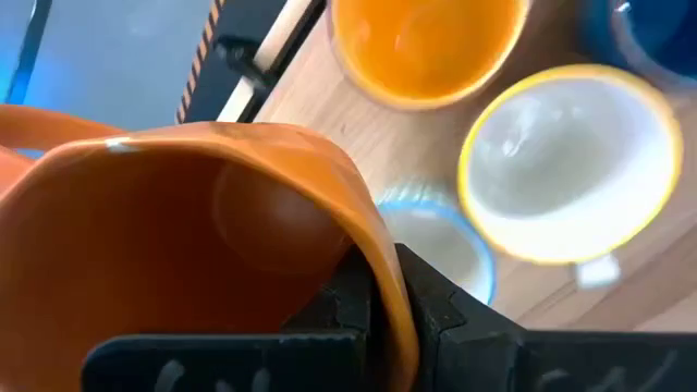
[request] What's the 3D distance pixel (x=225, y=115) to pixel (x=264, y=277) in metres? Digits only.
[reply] 0.249
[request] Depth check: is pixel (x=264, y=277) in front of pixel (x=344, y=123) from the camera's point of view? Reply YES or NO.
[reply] YES
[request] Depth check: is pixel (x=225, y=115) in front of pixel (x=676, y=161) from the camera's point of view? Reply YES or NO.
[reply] NO
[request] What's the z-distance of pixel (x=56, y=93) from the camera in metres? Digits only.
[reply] 1.506
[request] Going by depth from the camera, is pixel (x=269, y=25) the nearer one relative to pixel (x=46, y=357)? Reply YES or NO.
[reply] NO
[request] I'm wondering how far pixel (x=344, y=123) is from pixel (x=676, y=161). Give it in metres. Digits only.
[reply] 0.199
